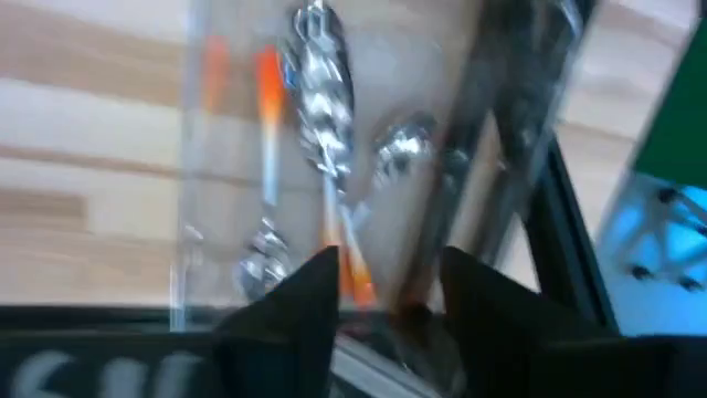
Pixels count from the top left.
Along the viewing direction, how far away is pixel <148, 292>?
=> 25.2 centimetres
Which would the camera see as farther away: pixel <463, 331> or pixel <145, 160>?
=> pixel <145, 160>
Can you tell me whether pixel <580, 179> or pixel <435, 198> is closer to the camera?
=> pixel <435, 198>
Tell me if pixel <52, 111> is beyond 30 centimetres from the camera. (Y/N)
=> N
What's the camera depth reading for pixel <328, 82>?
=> 22.6 centimetres
